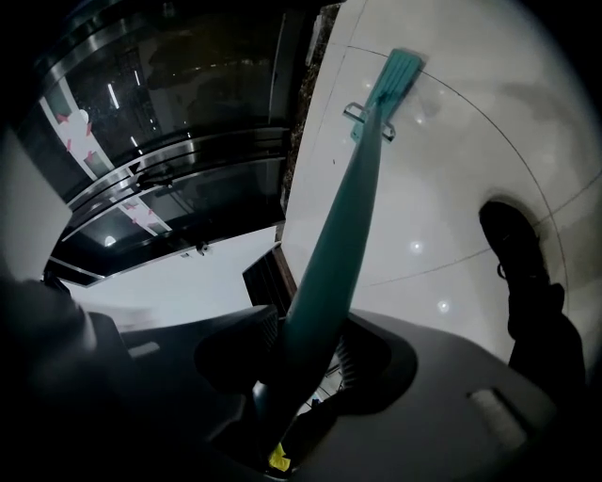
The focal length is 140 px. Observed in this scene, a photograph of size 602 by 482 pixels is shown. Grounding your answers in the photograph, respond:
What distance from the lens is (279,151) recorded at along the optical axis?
96.0 centimetres

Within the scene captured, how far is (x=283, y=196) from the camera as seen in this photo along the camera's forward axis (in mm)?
1406

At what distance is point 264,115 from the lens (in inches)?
26.59

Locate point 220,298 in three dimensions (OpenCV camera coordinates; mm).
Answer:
(-1631, 1219, 2501)

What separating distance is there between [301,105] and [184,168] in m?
0.83

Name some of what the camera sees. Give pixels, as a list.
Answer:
- teal pole (338, 226)

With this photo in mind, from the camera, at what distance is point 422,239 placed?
34.3 centimetres

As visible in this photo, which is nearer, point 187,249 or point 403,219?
point 403,219

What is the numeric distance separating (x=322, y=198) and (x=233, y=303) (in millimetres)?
2768

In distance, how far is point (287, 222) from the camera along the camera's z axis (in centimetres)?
156.5

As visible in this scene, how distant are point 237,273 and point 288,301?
1.27 metres

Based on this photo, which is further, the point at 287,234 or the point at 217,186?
the point at 287,234

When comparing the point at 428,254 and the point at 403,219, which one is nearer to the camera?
the point at 428,254

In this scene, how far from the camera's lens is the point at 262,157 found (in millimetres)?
907

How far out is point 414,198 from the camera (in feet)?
1.10

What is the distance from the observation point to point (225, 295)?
255.3 cm

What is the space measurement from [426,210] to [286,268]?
6.606ft

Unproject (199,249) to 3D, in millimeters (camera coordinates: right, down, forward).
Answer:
(-1023, 118, 1246)
